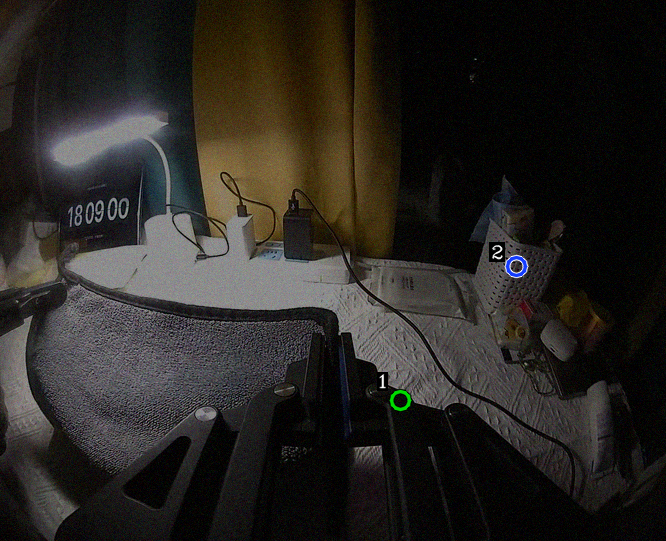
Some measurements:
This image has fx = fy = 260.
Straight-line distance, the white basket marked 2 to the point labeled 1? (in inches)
11.8 in
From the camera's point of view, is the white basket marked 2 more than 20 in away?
no
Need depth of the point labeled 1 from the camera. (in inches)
2.8 in
